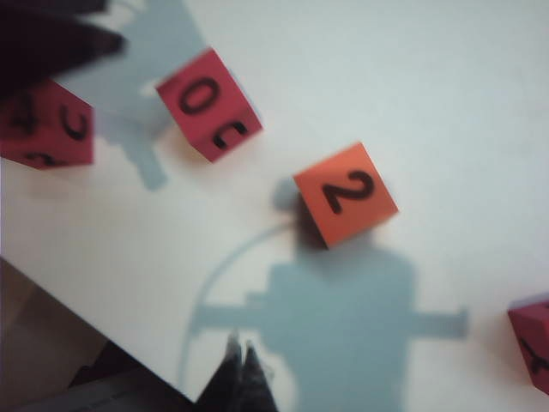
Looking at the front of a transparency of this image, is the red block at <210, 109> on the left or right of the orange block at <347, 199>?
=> left
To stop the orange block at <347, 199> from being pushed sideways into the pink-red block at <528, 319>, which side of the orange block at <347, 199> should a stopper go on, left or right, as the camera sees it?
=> right
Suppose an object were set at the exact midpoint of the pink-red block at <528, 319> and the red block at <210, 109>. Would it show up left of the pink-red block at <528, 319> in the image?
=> yes
